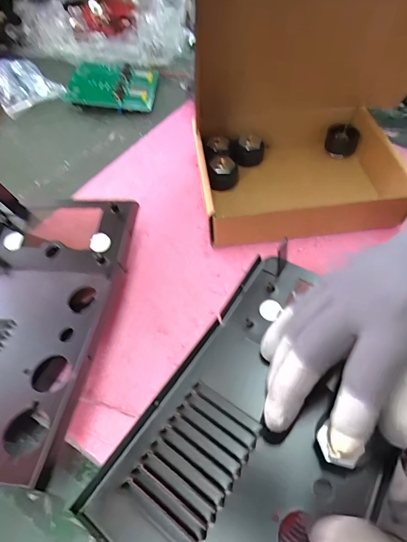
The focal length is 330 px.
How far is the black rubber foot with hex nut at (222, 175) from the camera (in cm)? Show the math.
Opposite edges: (222, 155), (222, 191)
True span ≈ 3.5 cm
Span in the image = 191 - 155 = 36 px
Distance from the camera = focal length · true span / span in the image = 330 · 3.5 / 36 = 32.1 cm
